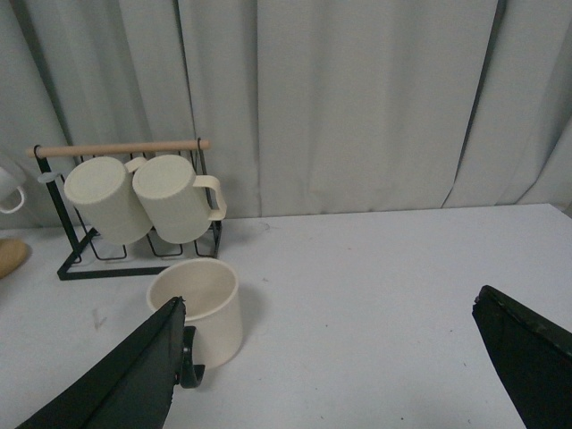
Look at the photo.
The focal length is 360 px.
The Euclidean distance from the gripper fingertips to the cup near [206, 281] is 0.345 m.
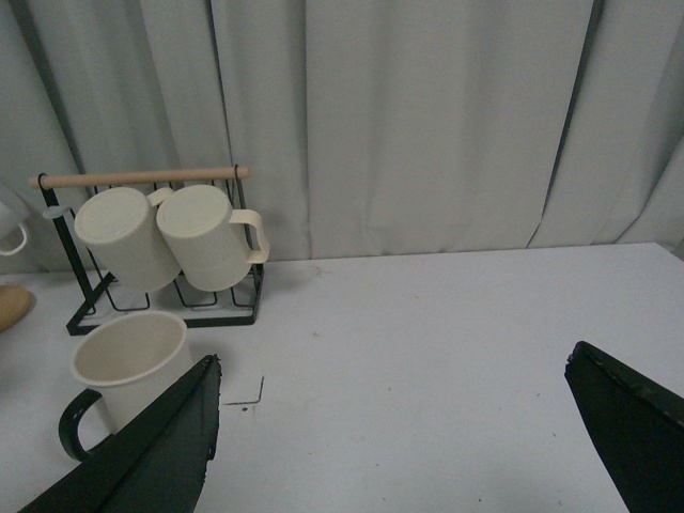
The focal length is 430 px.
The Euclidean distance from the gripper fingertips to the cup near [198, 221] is 0.360 m.
